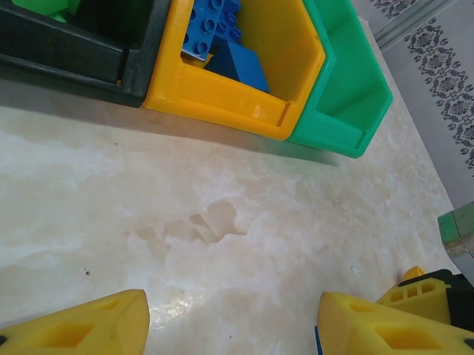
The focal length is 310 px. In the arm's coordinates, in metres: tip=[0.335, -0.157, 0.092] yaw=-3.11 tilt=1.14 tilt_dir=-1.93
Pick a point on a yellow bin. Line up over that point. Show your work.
Yellow bin: at (277, 28)
Spot straight below the gripper: (125, 331)
Offset right in the image ≈ 0.055 m
Offset up in the image ≈ 0.217 m
Image right, in the arm's axes = (cos(yaw), sin(yaw)) = (cos(-3.11), sin(-3.11)) = (-1.000, -0.032)
Image up, in the arm's axes = (-sin(yaw), cos(yaw)) = (0.032, -1.000)
Move = offset right * image right + offset up * image up = 0.055 * (-1.000, -0.032) + 0.217 * (0.032, -1.000) = (-0.048, -0.219) m
Goal = tip + move = (0.335, -0.157) + (-0.048, -0.219) = (0.287, -0.376) m
Length of the move = sqrt((-0.048)^2 + (-0.219)^2) = 0.224 m
Lined up already (within 0.02 m)? 0.224 >= 0.02, so no
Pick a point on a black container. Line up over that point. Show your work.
Black container: at (99, 55)
Spot straight below the gripper: (125, 331)
Offset right in the image ≈ -0.054 m
Offset up in the image ≈ 0.109 m
Image right, in the arm's axes = (cos(yaw), sin(yaw)) = (cos(-3.11), sin(-3.11)) = (-1.000, -0.032)
Image up, in the arm's axes = (-sin(yaw), cos(yaw)) = (0.032, -1.000)
Move = offset right * image right + offset up * image up = -0.054 * (-1.000, -0.032) + 0.109 * (0.032, -1.000) = (0.057, -0.107) m
Goal = tip + move = (0.335, -0.157) + (0.057, -0.107) = (0.392, -0.264) m
Length of the move = sqrt(0.057^2 + (-0.107)^2) = 0.121 m
Lined up already (within 0.02 m)? 0.121 >= 0.02, so no
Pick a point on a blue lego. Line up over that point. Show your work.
Blue lego: at (235, 62)
Spot straight below the gripper: (125, 331)
Offset right in the image ≈ 0.031 m
Offset up in the image ≈ 0.179 m
Image right, in the arm's axes = (cos(yaw), sin(yaw)) = (cos(-3.11), sin(-3.11)) = (-1.000, -0.032)
Image up, in the arm's axes = (-sin(yaw), cos(yaw)) = (0.032, -1.000)
Move = offset right * image right + offset up * image up = 0.031 * (-1.000, -0.032) + 0.179 * (0.032, -1.000) = (-0.025, -0.180) m
Goal = tip + move = (0.335, -0.157) + (-0.025, -0.180) = (0.310, -0.337) m
Length of the move = sqrt((-0.025)^2 + (-0.180)^2) = 0.182 m
Lined up already (within 0.02 m)? 0.182 >= 0.02, so no
